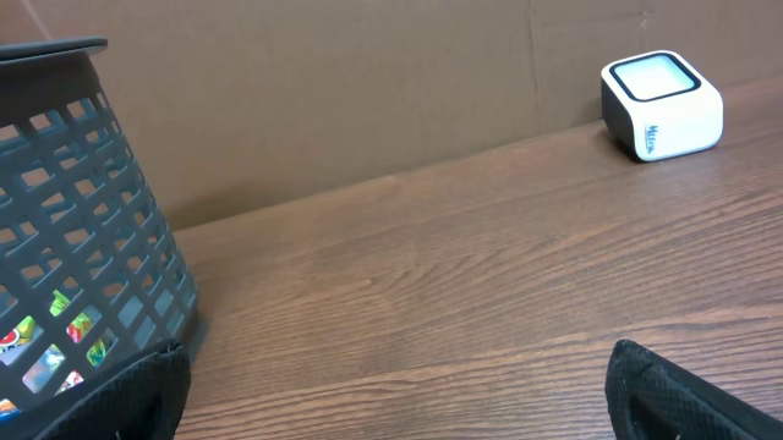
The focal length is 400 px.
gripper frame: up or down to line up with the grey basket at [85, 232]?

Down

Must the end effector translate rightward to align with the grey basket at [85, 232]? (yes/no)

No

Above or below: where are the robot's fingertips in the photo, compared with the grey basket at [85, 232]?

Below

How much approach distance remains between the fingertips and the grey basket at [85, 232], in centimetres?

18.4 centimetres

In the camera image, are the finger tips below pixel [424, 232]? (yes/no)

Yes

